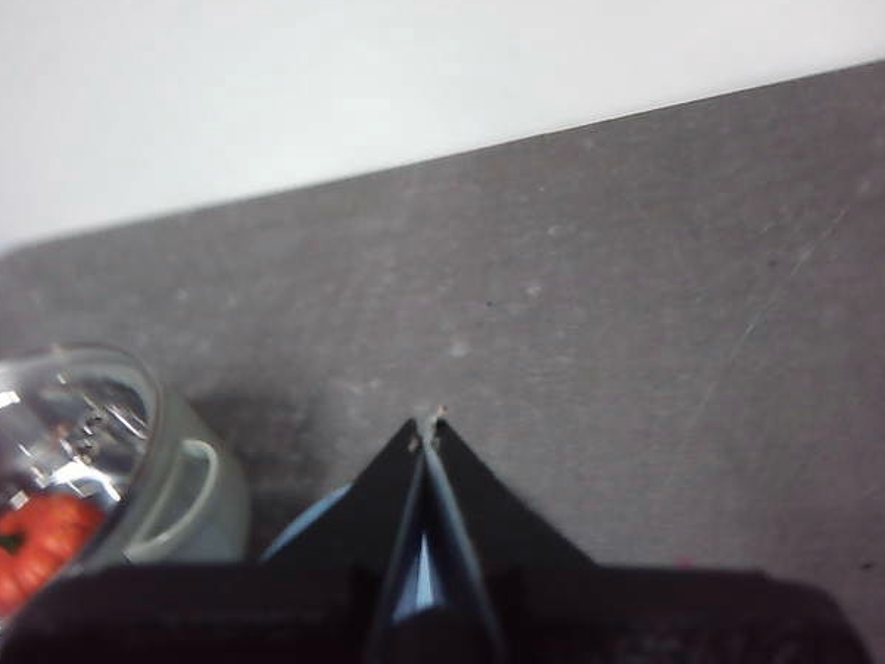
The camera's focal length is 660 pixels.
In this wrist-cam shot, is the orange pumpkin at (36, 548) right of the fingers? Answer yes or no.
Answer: No
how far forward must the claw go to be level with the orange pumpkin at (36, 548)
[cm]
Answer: 19.1 cm
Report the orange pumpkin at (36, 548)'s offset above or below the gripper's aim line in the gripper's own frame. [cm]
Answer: 19.4 cm down
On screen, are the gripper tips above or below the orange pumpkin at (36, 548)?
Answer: Above
